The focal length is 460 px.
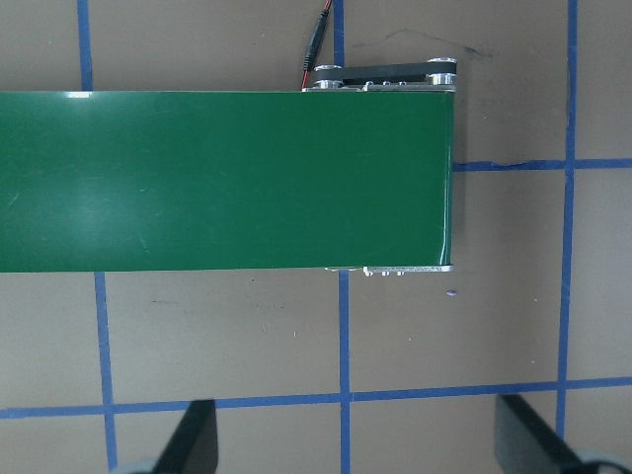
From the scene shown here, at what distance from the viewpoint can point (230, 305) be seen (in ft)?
1.54

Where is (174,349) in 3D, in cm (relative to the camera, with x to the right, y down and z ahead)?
(-15.0, 11.6, 47.0)

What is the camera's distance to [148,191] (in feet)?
1.26

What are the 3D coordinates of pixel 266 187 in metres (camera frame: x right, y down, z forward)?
(-0.046, -0.042, 0.388)

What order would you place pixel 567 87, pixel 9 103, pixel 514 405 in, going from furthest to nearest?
pixel 567 87
pixel 9 103
pixel 514 405

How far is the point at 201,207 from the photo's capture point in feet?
1.27

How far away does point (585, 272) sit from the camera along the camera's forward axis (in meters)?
0.49

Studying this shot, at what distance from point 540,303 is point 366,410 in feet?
0.72

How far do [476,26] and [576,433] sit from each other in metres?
0.45

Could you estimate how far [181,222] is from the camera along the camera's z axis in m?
0.39

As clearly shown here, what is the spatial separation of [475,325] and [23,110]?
0.47 meters

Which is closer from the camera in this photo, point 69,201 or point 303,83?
point 69,201

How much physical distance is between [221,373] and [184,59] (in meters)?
0.32

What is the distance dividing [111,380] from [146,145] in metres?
0.25

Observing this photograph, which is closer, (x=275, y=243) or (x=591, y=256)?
(x=275, y=243)

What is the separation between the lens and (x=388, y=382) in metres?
0.49

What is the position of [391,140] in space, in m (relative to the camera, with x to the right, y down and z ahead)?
(0.061, -0.082, 0.390)

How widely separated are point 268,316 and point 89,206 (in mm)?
198

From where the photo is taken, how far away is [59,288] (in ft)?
1.50

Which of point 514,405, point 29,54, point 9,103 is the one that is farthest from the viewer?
point 29,54

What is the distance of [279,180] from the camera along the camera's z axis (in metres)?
0.39

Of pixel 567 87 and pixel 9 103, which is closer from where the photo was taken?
pixel 9 103

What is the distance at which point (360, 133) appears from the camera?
0.39 metres
